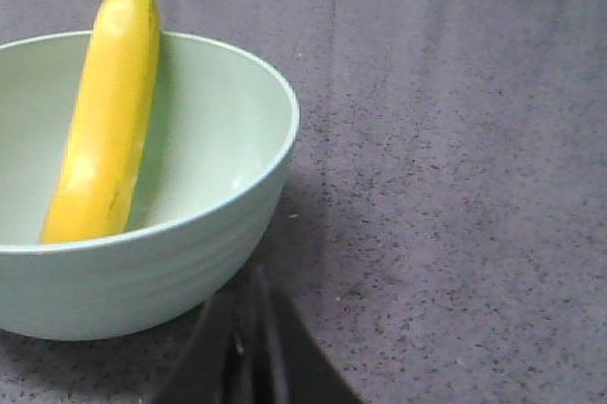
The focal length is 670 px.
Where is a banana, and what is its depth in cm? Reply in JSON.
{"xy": [107, 115], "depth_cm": 34.5}
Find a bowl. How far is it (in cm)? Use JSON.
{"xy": [202, 244], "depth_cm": 25.9}
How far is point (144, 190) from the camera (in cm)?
39.6
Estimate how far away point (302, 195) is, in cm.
42.1
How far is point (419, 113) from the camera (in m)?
0.51
